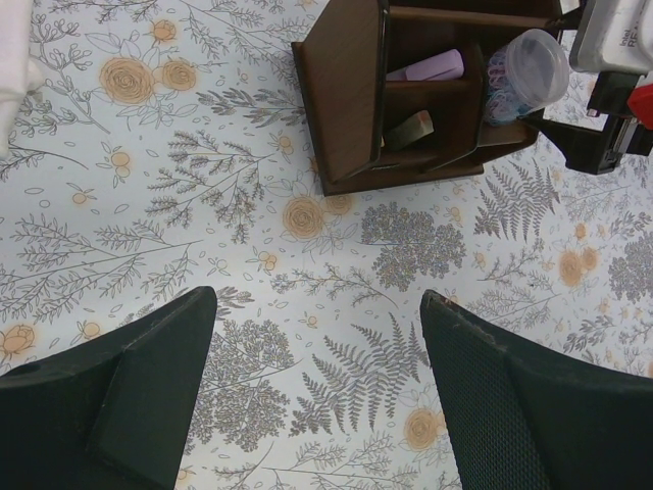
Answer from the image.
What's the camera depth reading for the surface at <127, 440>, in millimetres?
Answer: ~84 mm
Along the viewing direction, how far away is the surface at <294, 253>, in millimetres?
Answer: ~360 mm
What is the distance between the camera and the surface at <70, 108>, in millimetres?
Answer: ~301 mm
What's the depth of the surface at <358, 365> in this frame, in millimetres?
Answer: ~374 mm
